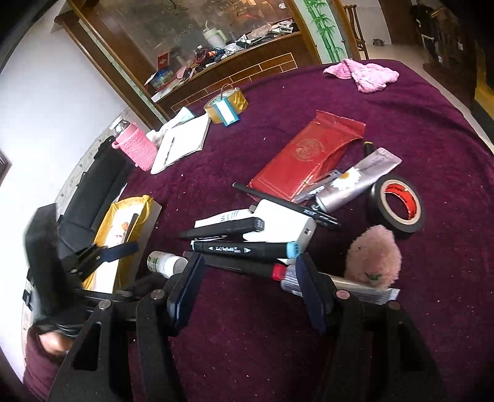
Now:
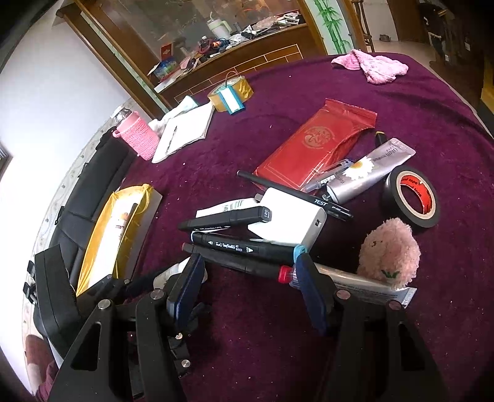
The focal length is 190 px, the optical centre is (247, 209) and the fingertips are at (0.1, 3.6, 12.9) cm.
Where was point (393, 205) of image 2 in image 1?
[377, 212]
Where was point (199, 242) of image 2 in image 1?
[199, 249]
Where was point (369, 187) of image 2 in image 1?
[356, 196]
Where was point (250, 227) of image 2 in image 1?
[245, 236]
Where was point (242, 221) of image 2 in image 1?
[237, 230]
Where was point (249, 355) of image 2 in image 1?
[247, 354]
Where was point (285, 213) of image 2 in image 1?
[277, 222]
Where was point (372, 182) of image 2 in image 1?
[359, 192]
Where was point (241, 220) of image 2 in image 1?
[237, 229]
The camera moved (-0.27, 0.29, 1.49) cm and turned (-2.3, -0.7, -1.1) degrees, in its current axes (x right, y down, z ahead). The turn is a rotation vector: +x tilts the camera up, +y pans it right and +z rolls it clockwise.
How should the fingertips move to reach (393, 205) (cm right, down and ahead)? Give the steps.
Match in image 1: (377, 212)
Lens distortion: too large to triangulate
Depth ≈ 11.6 cm
Right of the camera ≈ 11.3 cm
Down from the camera ≈ -0.3 cm
Offset = (right, down, depth) - fingertips = (11.3, -0.3, 11.6) - (0.1, 3.6, 12.9) = (11.2, -3.9, -1.3) cm
If I closed now, would that point be between the fingertips? no
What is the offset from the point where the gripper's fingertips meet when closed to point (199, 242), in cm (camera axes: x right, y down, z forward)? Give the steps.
Match in image 1: (199, 249)
Lens distortion: small
Without the rotation = (199, 249) rotated by (2.3, 0.7, 1.1) degrees = (201, 240)
Shift in x = 201 - 199 = 2 px, too small to triangulate
Depth ≈ 19.4 cm
Right of the camera ≈ -5.1 cm
Down from the camera ≈ 3.5 cm
Offset = (right, down, depth) - fingertips = (-5.1, 3.5, 19.4) - (0.1, 3.6, 12.9) = (-5.2, -0.1, 6.5) cm
If I closed now, would that point be between the fingertips? no
